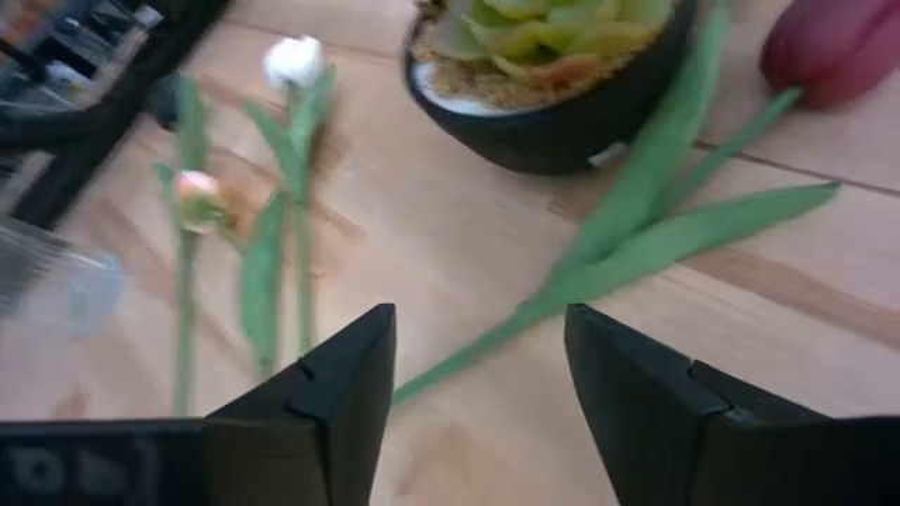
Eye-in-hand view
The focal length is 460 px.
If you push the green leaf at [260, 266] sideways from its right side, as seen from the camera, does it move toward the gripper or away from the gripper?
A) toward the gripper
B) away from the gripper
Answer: B
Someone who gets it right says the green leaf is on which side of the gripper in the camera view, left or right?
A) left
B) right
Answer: A
